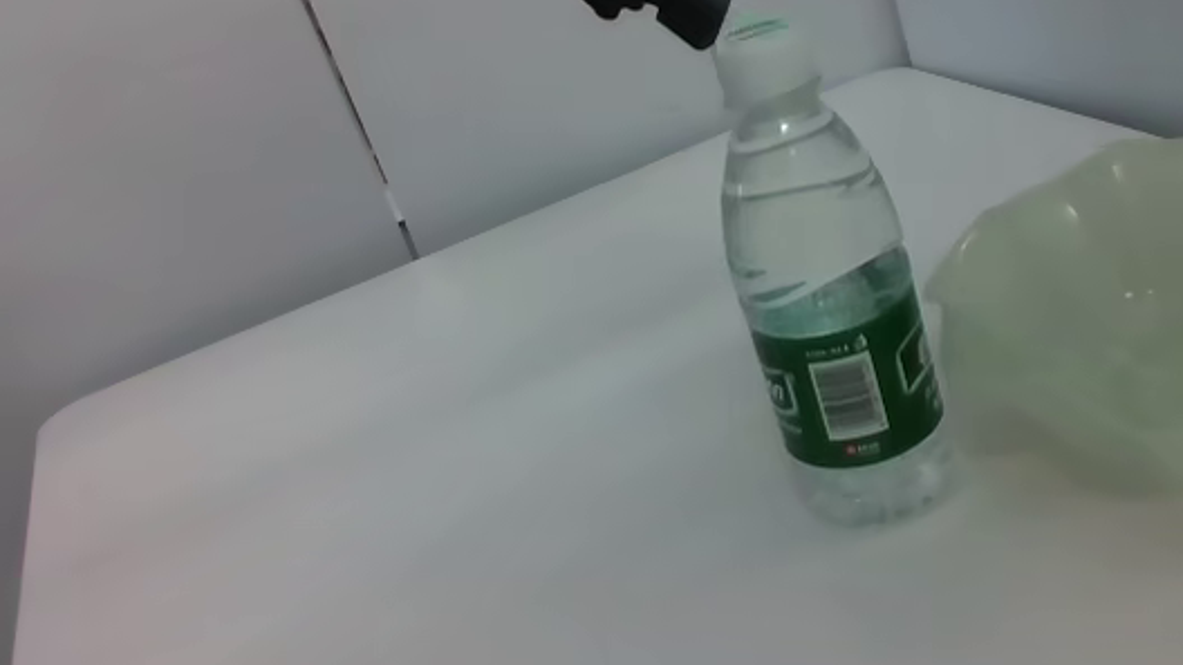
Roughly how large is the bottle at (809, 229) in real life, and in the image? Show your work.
Real span ≈ 18.0 cm
Edges: (755, 23), (887, 520)
Span in pixels = √((887 − 755)² + (520 − 23)²) = 514 px
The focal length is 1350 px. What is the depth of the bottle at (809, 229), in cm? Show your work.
Depth = focal length × real span / span in pixels = 1350 × 18.0 / 514 = 47.3 cm
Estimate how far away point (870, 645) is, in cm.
43.2
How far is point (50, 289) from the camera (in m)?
0.81
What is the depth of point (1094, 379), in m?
0.52
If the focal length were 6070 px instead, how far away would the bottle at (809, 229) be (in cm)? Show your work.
Depth = focal length × real span / span in pixels = 6070 × 18.0 / 514 = 212.6 cm
